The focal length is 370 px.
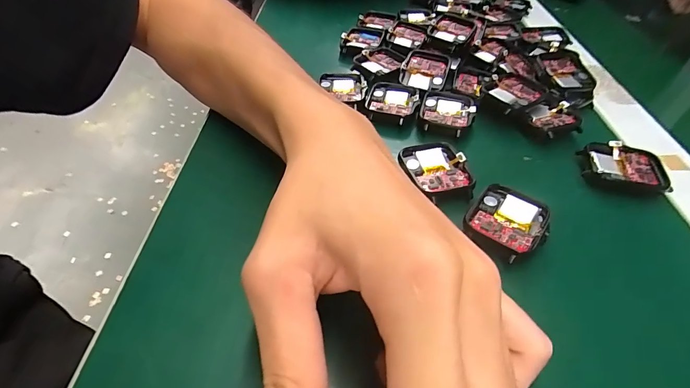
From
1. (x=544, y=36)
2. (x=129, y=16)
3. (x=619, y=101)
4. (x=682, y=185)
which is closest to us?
(x=682, y=185)

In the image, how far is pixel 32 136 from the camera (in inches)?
55.46

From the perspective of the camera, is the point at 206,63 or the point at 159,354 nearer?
the point at 159,354

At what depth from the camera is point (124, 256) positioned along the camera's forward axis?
1.052m

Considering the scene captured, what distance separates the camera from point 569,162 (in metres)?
0.238

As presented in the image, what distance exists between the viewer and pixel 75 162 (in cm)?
137.8

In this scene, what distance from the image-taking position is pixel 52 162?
4.475ft

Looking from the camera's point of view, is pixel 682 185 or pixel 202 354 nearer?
pixel 202 354

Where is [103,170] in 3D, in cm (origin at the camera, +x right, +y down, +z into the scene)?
(-89.1, -8.7, 135.1)

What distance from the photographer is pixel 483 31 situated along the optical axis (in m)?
0.352

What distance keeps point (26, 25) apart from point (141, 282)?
0.571 feet

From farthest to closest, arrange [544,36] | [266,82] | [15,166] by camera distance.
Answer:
[15,166], [544,36], [266,82]

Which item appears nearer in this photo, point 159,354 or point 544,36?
point 159,354

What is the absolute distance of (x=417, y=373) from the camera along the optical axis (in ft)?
0.303

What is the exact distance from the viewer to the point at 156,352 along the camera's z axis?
0.503 ft

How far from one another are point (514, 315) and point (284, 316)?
0.089 metres

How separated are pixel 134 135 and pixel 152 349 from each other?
4.991 ft

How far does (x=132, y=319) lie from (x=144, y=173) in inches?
51.63

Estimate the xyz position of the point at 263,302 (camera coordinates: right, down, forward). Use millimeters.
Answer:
(-26, 34, 116)

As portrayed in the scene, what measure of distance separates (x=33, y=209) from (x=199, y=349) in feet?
4.429

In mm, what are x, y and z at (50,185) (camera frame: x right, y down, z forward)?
(-1002, -29, 1250)

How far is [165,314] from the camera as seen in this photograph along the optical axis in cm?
16.5

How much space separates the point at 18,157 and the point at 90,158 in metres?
0.251
